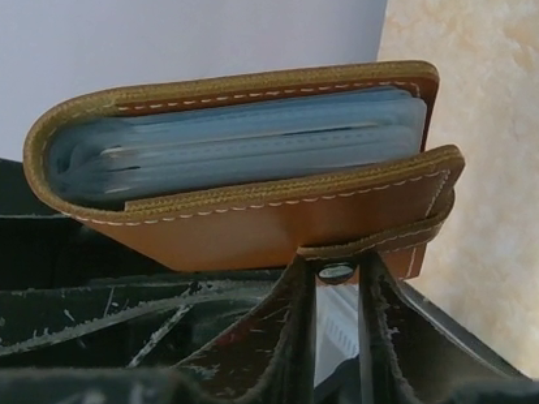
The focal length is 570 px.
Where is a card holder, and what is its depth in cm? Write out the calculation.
Location: (326, 213)
Edge pixels: (25, 169), (461, 169)
Apparent size = 461 − 25 = 436 px
Physical size ≈ 7.8 cm
Distance = focal length × physical size / apparent size = 570 × 7.8 / 436 = 10.2 cm
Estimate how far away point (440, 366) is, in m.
0.076
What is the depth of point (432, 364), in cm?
7.8
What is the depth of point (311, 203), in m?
0.107
